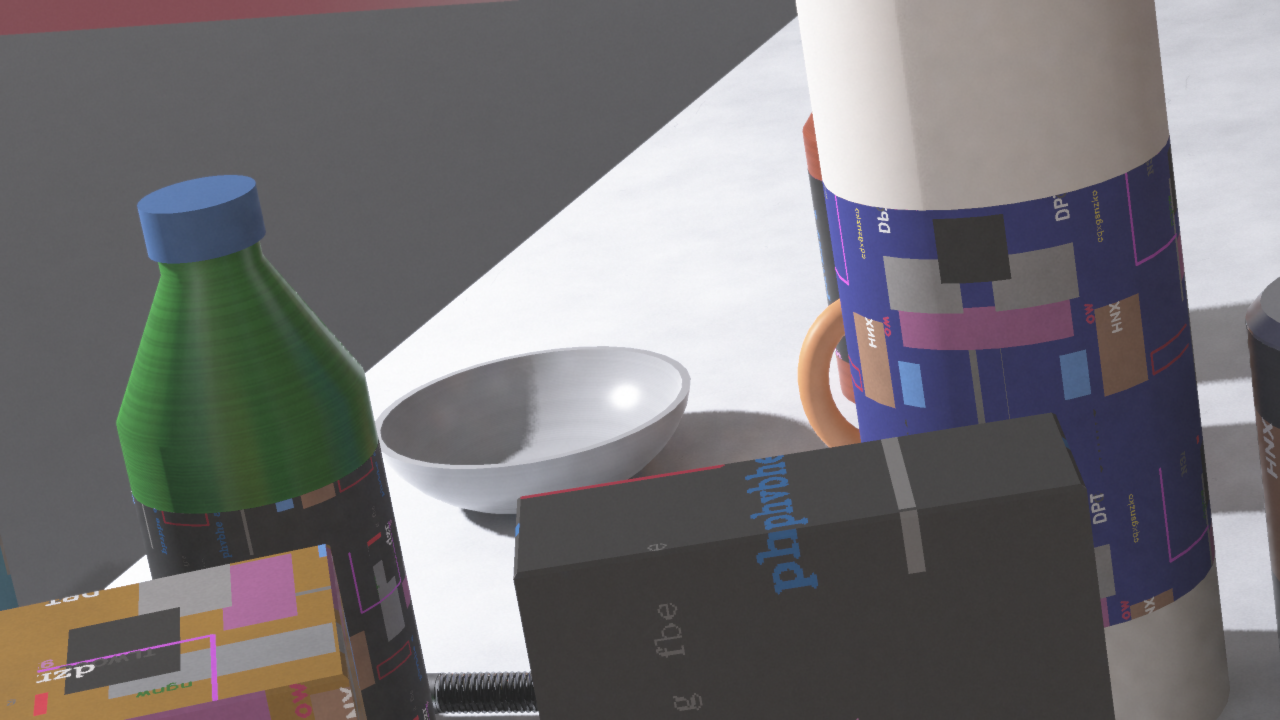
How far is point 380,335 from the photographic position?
13.541 feet

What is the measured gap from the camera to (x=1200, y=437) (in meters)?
0.81

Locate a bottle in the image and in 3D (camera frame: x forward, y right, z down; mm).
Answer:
[261,431], at (770, -93, 18)

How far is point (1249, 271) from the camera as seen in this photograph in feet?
3.75

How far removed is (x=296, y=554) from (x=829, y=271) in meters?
0.51

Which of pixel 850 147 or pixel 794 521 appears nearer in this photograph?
pixel 794 521

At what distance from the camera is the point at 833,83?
76.5cm

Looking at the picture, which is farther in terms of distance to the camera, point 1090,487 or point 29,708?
point 1090,487

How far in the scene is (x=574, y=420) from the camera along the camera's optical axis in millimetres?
1086

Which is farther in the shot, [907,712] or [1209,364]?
[1209,364]

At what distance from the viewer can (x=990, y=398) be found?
770mm

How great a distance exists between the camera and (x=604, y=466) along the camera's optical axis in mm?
1006

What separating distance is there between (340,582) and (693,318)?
0.42m

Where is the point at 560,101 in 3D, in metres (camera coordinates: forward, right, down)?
(5.129, -0.130, -0.424)

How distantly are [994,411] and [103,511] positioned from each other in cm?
299.5

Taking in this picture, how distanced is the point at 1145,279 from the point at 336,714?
31.0cm

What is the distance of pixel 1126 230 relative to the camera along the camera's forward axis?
764 millimetres

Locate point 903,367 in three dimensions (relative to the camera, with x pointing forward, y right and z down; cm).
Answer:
(78.0, 6.6, 0.2)
